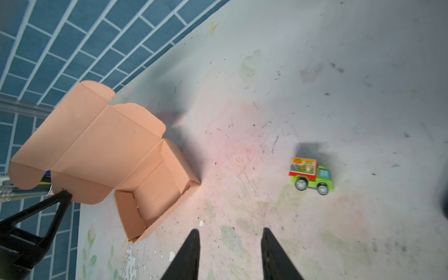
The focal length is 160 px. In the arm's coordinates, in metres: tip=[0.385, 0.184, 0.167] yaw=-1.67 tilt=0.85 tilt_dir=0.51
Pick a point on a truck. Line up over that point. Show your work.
Truck: at (311, 176)
Spot straight below the gripper: (286, 204)
Gap right in the image ≈ 0.038 m
Gap up in the image ≈ 0.036 m
Image right, in the arm's axes = (cos(yaw), sin(yaw)) = (cos(-1.67), sin(-1.67)) = (-0.099, -0.995)
Image up, in the arm's axes = (-sin(yaw), cos(yaw)) = (0.995, -0.099)
Move = gap right × image right + gap up × image up = 0.038 × (-0.099, -0.995) + 0.036 × (0.995, -0.099) = (0.032, -0.041) m
New position = tip + move = (0.385, 0.184) + (0.032, -0.041) = (0.417, 0.143) m
Distance to move = √(0.032² + (-0.041)²) = 0.052 m
Lined up already (within 0.02 m)? 0.052 ≥ 0.02, so no
